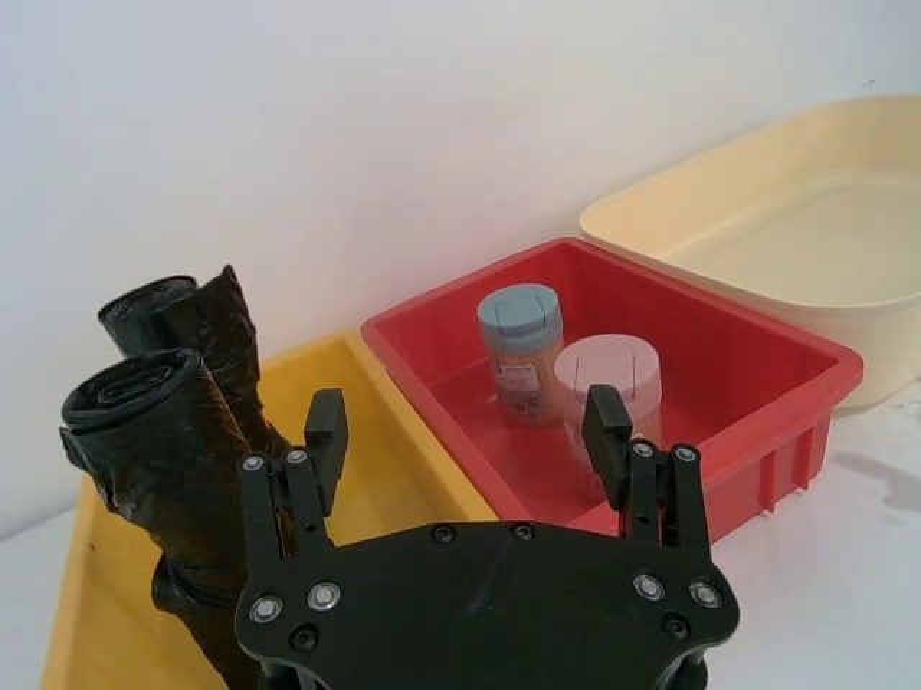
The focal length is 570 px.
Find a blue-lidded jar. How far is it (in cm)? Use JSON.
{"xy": [520, 316], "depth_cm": 31.4}
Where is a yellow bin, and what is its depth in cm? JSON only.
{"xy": [112, 643], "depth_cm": 24.3}
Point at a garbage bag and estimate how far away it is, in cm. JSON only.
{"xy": [170, 312], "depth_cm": 23.4}
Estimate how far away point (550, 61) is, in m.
0.43
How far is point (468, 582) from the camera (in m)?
0.10
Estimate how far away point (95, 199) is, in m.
0.32
